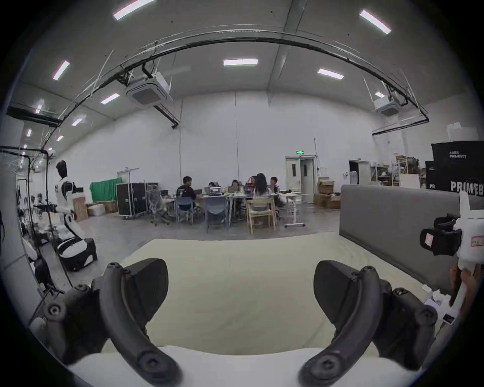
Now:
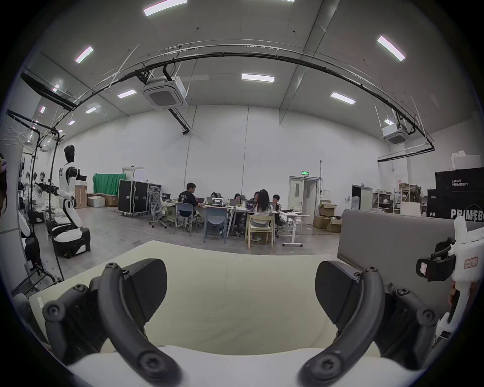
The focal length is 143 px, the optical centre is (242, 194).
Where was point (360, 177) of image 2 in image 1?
[356, 152]
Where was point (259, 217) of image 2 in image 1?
[258, 201]
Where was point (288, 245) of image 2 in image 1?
[290, 225]
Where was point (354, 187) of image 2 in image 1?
[351, 162]
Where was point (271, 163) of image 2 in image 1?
[264, 146]
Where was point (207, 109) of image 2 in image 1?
[193, 100]
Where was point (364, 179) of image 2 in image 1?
[361, 153]
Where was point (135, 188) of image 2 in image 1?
[132, 190]
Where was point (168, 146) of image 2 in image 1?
[159, 143]
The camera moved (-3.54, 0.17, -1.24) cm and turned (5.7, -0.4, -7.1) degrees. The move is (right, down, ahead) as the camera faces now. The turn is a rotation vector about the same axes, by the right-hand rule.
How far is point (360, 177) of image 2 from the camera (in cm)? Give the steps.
In image 1: (356, 152)
Lens distortion: too large to triangulate
Depth by eye: about 609.3 cm
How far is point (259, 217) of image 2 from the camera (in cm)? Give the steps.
In image 1: (258, 201)
Lens distortion: small
Corrected for the turn = (258, 201) rotated by (-5.7, 0.4, 7.1) degrees = (257, 217)
Shift in x = 257 - 259 = -2 px, too small to triangulate
Depth by eye: about 283.5 cm
